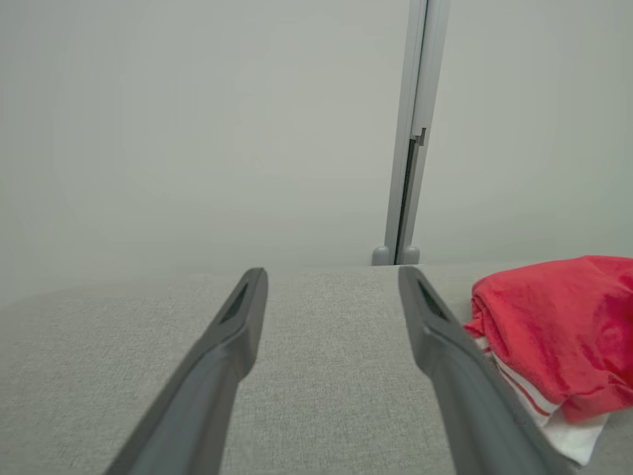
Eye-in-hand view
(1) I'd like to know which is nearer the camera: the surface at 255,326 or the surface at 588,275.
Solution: the surface at 255,326
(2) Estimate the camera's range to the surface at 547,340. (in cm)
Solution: 20.6 centimeters
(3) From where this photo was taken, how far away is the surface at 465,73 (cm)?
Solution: 61.7 centimeters
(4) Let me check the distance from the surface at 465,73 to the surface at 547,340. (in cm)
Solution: 57.5 centimeters
